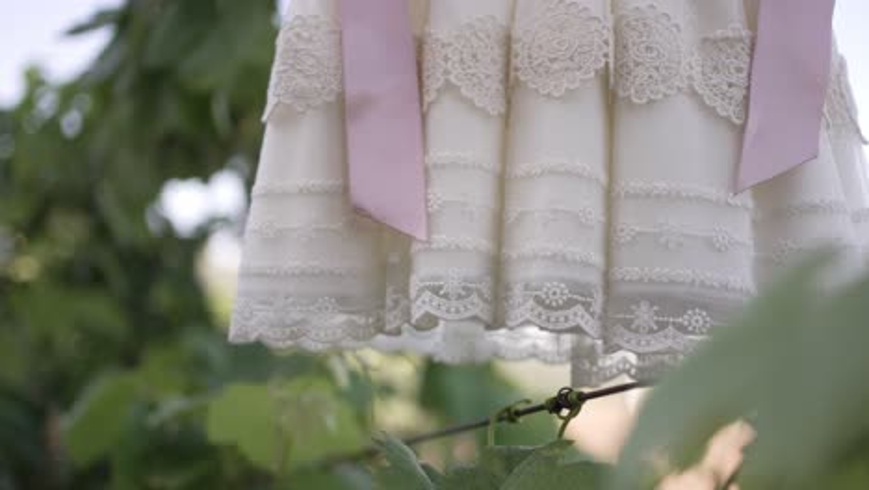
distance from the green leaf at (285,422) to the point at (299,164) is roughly 381 mm
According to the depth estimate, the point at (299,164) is 875 mm from the camera.
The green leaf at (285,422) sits 1203 mm from the camera.
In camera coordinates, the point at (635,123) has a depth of 837 mm.
